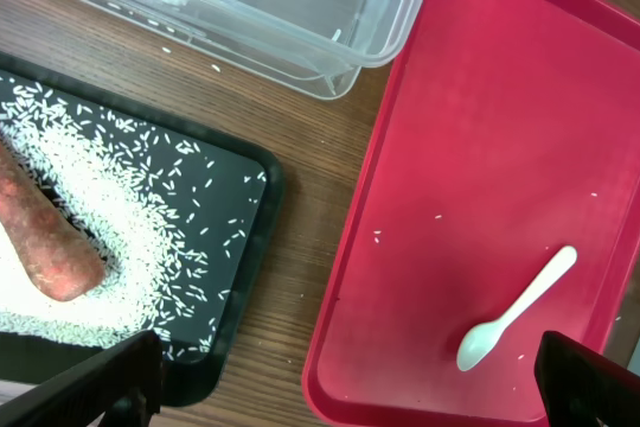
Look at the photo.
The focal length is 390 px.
Operator: How far apart sideways are the gripper tips and the carrot at [63, 265], and in what direction in meters?
Robot: Left by 0.175 m.
Operator: need to line up on the red tray at [537, 106], how much each way
Answer in meters.
Robot: Right by 0.164 m, up by 0.009 m.
Operator: What is the up/down distance the TCP must travel in the tool frame to align with the black tray at [13, 357] in meters?
Robot: Down by 0.123 m.
